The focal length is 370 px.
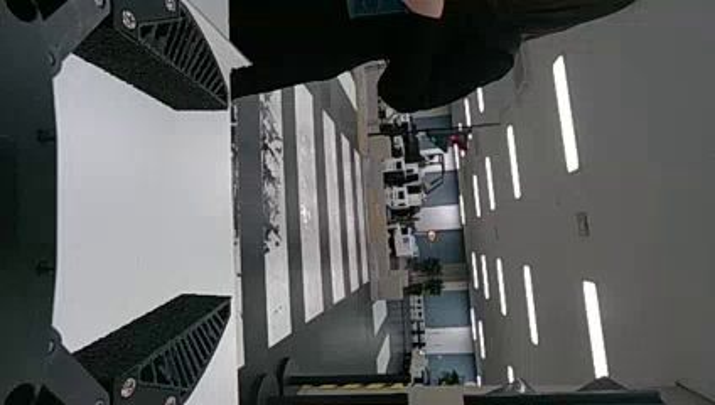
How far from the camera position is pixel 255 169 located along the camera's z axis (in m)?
2.450

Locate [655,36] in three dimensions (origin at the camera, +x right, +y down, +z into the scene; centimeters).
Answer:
(195.8, -110.5, 243.7)

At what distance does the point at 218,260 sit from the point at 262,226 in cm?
193.3

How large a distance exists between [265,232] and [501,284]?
23.366 ft

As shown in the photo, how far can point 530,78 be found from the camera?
16.900ft

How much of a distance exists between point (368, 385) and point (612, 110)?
116.75 inches

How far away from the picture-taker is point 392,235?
9421 mm

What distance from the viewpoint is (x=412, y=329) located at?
1230.0 cm

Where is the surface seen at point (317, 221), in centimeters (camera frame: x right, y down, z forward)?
(-46.3, 21.4, 374.5)

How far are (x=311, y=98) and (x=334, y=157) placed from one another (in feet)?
3.392

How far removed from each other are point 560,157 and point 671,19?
2.133 meters

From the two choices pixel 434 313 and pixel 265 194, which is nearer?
pixel 265 194

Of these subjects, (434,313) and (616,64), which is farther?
(434,313)

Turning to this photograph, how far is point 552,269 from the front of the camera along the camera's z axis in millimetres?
4908

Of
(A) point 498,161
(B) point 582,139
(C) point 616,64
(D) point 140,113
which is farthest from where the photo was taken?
(A) point 498,161

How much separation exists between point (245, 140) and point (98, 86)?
2017 mm

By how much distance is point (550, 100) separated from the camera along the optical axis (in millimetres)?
4452

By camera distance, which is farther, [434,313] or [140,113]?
[434,313]

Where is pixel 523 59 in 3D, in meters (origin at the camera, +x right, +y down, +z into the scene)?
(2.352, -2.070, 5.342)

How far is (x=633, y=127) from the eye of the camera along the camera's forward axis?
9.092ft

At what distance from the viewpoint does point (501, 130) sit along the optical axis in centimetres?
714.5

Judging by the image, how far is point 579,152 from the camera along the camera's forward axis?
377.2 cm

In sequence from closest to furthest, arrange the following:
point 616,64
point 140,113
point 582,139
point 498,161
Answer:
point 140,113 → point 616,64 → point 582,139 → point 498,161
